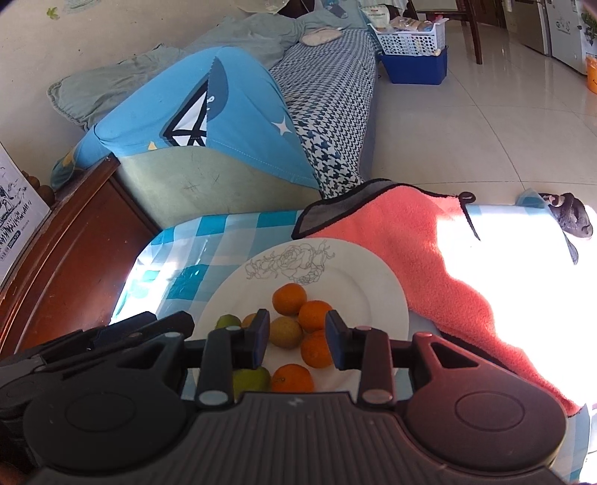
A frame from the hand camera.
Question: What's the spatial distance between the spot at pixel column 128, row 71 and the spot at pixel column 452, row 253? (in meters)
Answer: around 0.958 m

Question: How long would a straight line from the spot at pixel column 193, row 206 to the spot at pixel column 91, row 376 be? (in meters)
Answer: around 0.404 m

Question: Estimate the distance between the camera and the spot at pixel column 527, row 296. (in meters)
Answer: around 0.170 m

Question: Ranking the spot at pixel column 91, row 376 and the spot at pixel column 481, row 224 by distance from the camera, which comes out farther?
Answer: the spot at pixel column 481, row 224

Question: Say which is nearer to the lens: the spot at pixel column 452, row 253 or the spot at pixel column 430, row 49.
Answer: the spot at pixel column 452, row 253

Question: Could you estimate how far the spot at pixel column 128, row 71 is from the camera? (in meters)
Answer: around 0.620 m

Question: What distance is the spot at pixel column 193, row 206 from the camera at? (in meters)
Answer: around 0.428 m

